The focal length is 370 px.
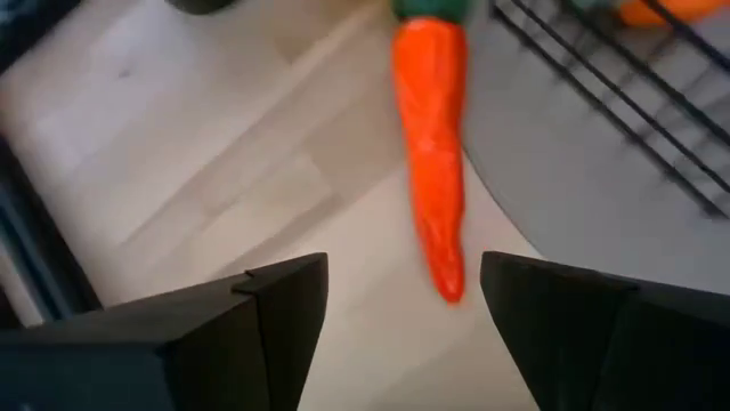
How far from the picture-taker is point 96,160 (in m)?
0.239

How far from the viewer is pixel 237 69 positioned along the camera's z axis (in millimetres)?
232

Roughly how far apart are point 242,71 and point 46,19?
15.8 cm

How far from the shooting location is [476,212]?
8.03 inches

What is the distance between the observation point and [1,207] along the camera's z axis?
0.788ft

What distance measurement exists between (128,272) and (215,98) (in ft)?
0.402

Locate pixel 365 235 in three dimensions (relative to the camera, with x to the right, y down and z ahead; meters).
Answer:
(-0.002, 0.016, 0.207)

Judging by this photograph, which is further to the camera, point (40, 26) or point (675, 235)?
point (40, 26)

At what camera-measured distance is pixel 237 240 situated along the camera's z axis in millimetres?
223

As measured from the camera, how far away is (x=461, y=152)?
0.637ft

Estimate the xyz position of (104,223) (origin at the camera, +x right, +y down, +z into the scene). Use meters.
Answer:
(-0.169, 0.010, 0.234)

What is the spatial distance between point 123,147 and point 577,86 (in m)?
0.279

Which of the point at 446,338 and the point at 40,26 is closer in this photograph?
the point at 446,338

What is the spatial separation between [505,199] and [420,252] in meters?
0.056

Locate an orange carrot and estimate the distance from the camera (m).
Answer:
(435, 160), 0.191 m

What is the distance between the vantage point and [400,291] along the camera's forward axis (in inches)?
7.90

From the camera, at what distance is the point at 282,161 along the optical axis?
0.727ft
